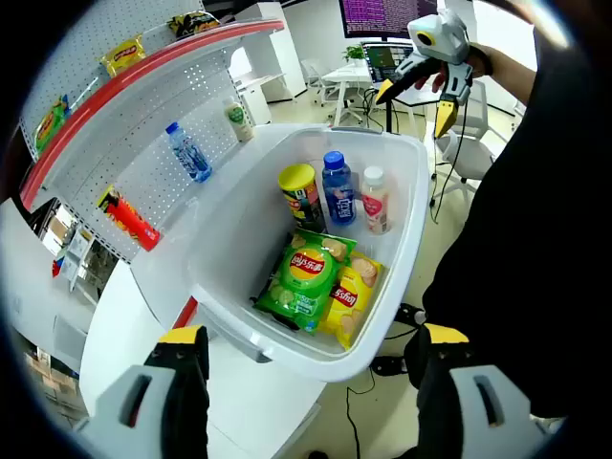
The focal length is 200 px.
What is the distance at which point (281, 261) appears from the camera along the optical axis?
1.326 feet

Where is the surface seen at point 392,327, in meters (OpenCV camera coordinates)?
(0.448, 0.534, 0.979)

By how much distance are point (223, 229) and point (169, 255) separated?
19.7 cm

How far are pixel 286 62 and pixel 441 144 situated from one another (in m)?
3.79

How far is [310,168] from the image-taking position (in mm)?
366

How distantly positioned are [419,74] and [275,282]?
1.455ft

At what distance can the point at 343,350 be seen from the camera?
1.075ft

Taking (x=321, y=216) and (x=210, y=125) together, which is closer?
(x=321, y=216)

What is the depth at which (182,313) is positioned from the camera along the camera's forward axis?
0.29 meters

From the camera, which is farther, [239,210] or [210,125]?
[210,125]

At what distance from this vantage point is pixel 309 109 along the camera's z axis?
9.883 feet

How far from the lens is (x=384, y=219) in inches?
17.56

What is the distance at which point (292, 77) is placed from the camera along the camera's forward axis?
3.36 m

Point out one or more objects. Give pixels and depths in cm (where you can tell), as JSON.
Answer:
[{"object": "white shopping basket", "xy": [406, 206]}, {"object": "lit monitor", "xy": [387, 17]}, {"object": "yellow chip bag", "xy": [352, 298], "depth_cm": 35.5}, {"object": "red tube can", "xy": [129, 218]}, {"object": "white counter", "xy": [115, 330]}, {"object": "white pegboard back wall", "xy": [153, 153], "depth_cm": 42.8}]

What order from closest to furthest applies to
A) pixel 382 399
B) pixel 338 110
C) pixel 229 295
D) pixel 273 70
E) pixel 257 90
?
pixel 229 295 < pixel 382 399 < pixel 338 110 < pixel 257 90 < pixel 273 70

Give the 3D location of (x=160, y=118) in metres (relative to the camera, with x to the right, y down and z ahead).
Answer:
(-0.458, -0.343, 0.400)

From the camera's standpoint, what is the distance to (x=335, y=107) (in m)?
2.85

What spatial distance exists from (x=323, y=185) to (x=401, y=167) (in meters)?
0.17
